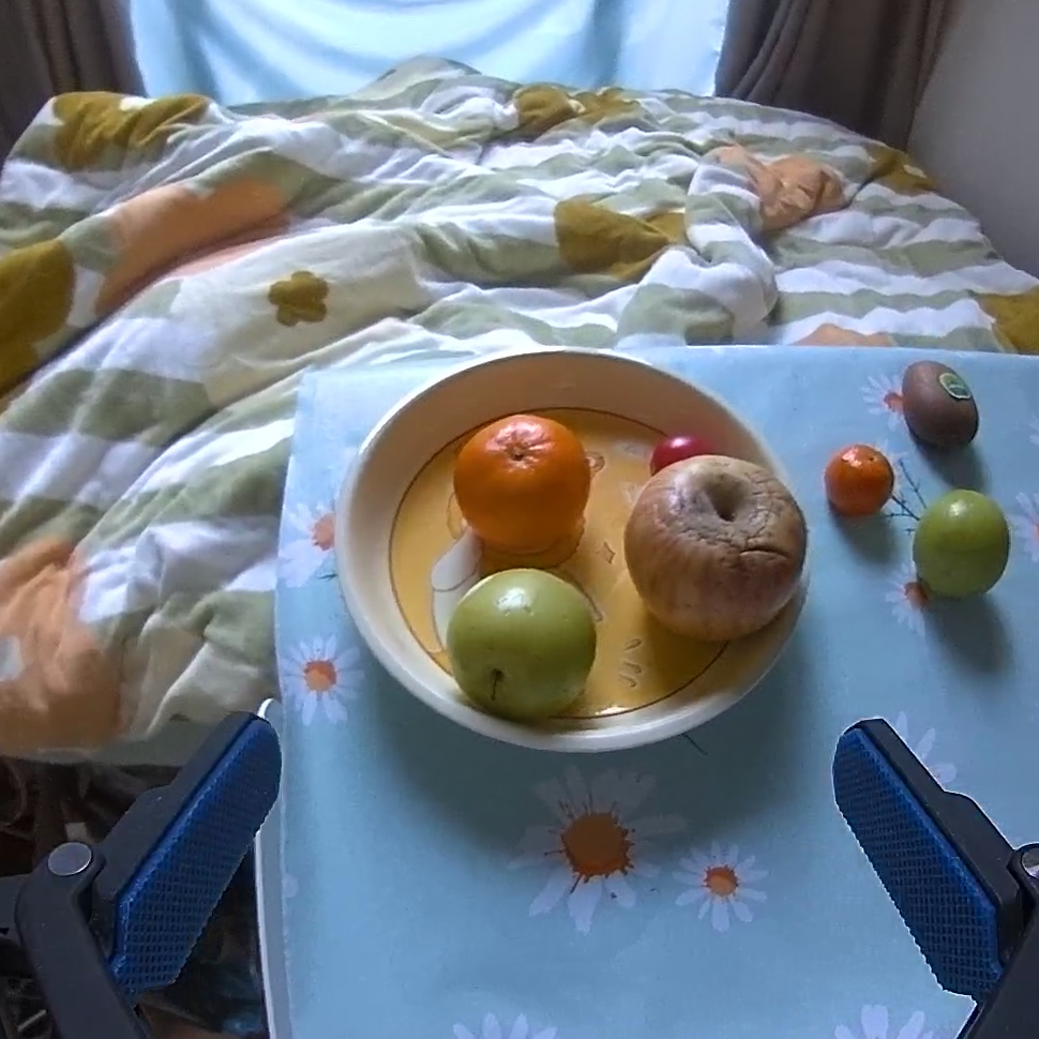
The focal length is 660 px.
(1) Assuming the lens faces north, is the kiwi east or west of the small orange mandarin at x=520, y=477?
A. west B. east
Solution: B.
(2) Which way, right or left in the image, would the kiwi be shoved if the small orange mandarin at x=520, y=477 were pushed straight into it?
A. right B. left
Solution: A.
